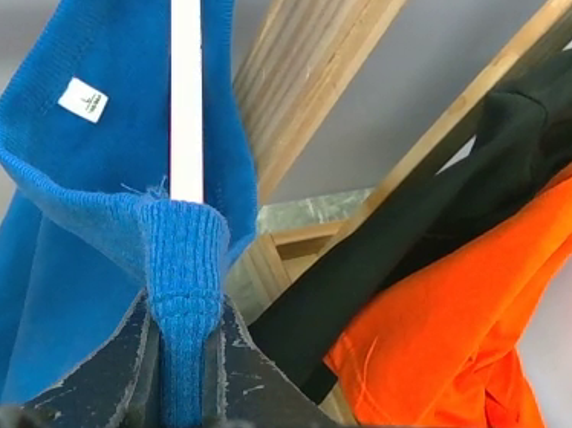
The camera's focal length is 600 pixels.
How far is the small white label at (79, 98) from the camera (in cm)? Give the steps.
True span ≈ 1.4 cm
Endpoints: (65, 90), (101, 111)
Apparent span = √((101 - 65)² + (111 - 90)²) = 42 px
Depth = focal length × true span / apparent span = 600 × 1.4 / 42 = 20.0 cm
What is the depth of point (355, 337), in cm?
38.4
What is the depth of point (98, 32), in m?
0.204
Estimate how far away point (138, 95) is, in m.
0.217
